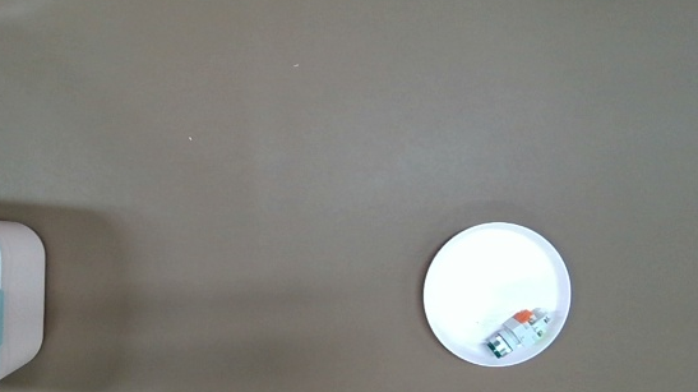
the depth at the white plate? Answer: Maybe 63.4 centimetres.
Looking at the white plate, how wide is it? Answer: Best guess: 18.6 centimetres.
